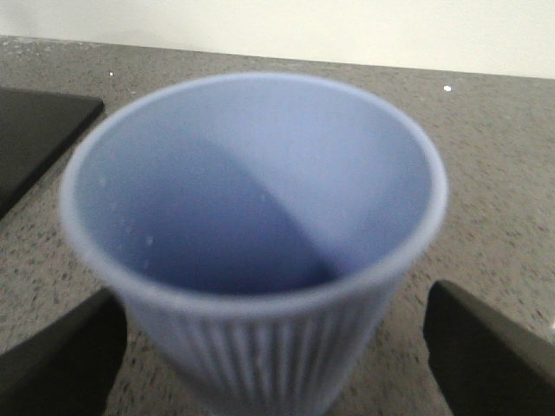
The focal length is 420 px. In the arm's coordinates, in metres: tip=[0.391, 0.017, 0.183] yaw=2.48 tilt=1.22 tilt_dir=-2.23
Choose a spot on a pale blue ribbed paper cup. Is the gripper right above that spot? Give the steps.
Pale blue ribbed paper cup: at (256, 217)
Where the gripper would land: (288, 409)
Error right in the image ≈ -0.009 m
Error up in the image ≈ 0.040 m
Image right, in the arm's axes = (cos(yaw), sin(yaw)) = (cos(2.48), sin(2.48)) = (-0.789, 0.614)
Image up, in the arm's axes = (-sin(yaw), cos(yaw)) = (-0.614, -0.789)
Move = error right * image right + error up * image up = -0.009 * (-0.789, 0.614) + 0.040 * (-0.614, -0.789) = (-0.017, -0.037) m
New position = tip + move = (0.391, 0.017) + (-0.017, -0.037) = (0.374, -0.020) m
Distance to move = sqrt((-0.017)^2 + (-0.037)^2) = 0.041 m
Lined up (within 0.02 m)? 0.041 >= 0.02, so no
